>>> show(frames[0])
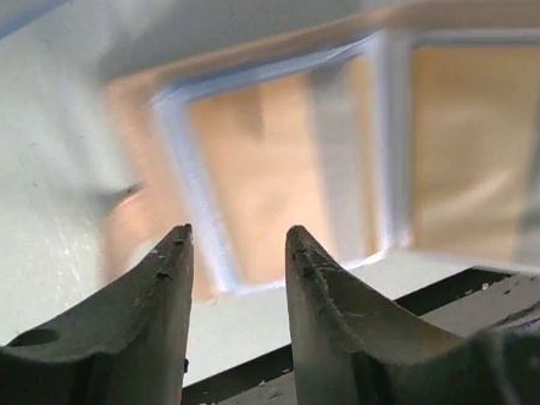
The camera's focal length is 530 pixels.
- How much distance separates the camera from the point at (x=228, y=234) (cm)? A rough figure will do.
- 18 cm
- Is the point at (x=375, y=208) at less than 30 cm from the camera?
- yep
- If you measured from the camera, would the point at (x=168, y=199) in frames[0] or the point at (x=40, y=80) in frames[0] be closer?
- the point at (x=40, y=80) in frames[0]
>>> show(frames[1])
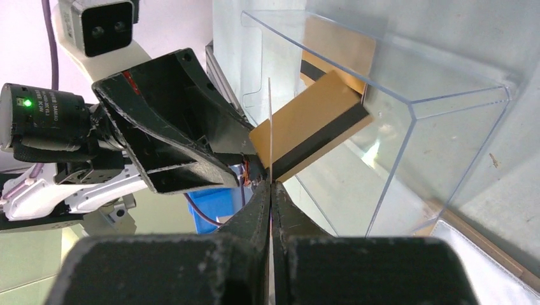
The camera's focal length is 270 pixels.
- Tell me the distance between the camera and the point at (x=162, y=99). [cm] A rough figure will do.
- 23 cm
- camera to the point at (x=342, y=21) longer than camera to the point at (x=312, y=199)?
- nope
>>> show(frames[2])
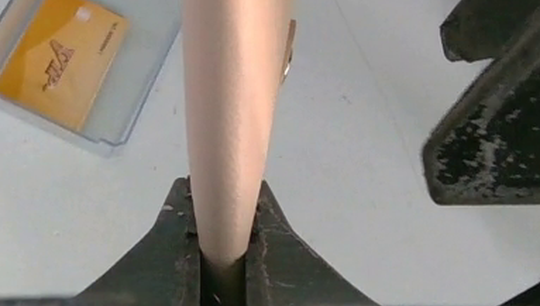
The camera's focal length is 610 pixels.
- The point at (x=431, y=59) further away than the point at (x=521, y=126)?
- yep
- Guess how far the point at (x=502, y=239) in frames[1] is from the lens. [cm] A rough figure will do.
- 14 cm
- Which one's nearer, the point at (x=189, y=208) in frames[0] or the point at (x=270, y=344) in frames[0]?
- the point at (x=189, y=208) in frames[0]
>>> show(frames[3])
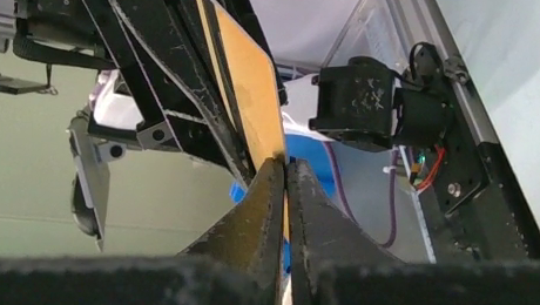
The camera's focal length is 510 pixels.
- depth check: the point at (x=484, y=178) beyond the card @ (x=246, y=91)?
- yep
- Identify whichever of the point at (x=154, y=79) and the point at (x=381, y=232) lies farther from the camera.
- the point at (x=381, y=232)
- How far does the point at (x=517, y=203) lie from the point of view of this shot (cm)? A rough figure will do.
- 45 cm
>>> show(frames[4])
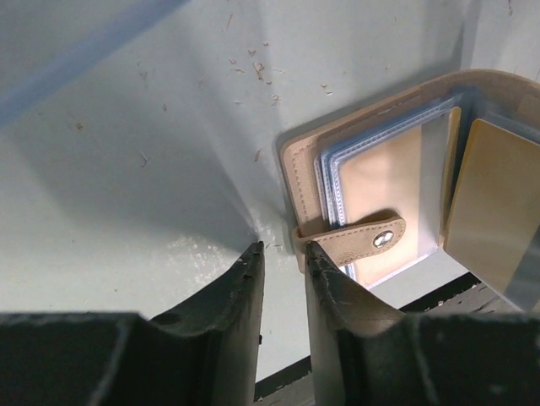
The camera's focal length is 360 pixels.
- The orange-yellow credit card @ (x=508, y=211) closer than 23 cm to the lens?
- yep
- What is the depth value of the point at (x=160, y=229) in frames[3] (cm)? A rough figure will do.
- 186 cm
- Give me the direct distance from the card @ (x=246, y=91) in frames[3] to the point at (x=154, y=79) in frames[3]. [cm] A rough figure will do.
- 11 cm
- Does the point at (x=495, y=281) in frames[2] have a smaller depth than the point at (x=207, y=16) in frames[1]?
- yep
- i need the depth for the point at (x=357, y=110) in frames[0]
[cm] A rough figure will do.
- 16 cm
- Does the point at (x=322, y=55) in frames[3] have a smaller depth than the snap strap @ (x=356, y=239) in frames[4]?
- nope
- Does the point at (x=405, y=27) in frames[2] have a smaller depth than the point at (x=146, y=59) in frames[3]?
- nope
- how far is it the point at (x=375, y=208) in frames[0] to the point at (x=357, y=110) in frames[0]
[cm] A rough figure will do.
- 4 cm
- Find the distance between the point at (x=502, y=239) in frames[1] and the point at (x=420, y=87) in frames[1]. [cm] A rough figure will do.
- 9 cm
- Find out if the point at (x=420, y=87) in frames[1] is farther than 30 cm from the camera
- nope
